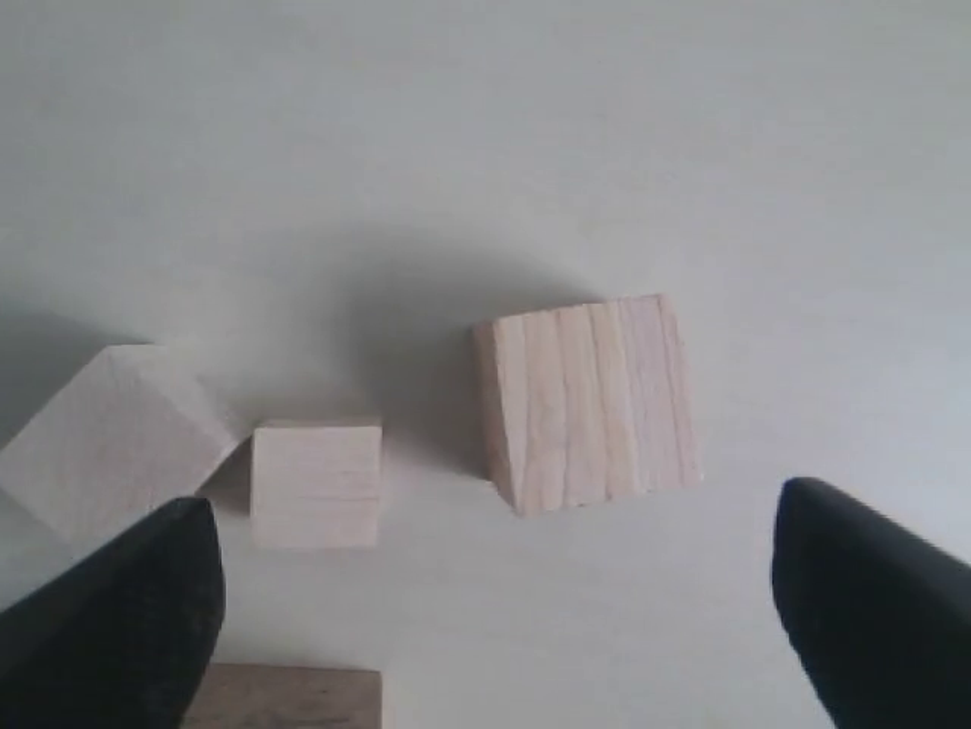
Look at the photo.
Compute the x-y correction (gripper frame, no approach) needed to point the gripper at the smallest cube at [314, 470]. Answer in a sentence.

To center the smallest cube at [314, 470] on the tool axis, the gripper moves 55 mm left and 52 mm down.

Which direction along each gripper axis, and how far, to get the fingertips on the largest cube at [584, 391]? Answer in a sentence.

The TCP reaches the largest cube at [584, 391] after a tool-frame translation of 31 mm right, 22 mm down and 107 mm forward.

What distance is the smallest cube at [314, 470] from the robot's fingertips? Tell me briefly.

Around 134 mm to the smallest cube at [314, 470].

